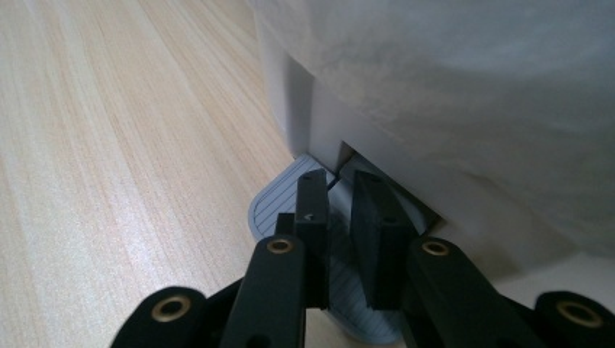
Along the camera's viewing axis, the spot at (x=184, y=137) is 5.5 inches out.
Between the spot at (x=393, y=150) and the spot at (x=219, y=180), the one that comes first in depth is the spot at (x=393, y=150).
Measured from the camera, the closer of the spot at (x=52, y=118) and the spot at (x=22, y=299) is the spot at (x=22, y=299).
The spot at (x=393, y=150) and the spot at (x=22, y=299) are 5.1 inches apart.
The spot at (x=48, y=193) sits 4.8 inches from the camera.
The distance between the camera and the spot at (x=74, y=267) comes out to 4.4 inches.
